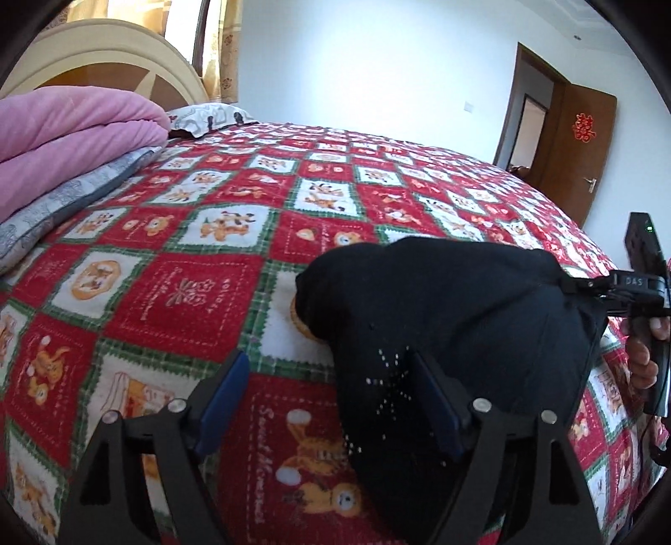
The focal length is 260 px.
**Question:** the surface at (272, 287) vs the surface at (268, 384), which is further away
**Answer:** The surface at (272, 287)

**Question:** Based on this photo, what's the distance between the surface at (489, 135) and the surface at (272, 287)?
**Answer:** Approximately 106.6 inches

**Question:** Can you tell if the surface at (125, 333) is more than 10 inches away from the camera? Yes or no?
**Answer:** No

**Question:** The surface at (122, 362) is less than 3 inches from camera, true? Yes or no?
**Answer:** No

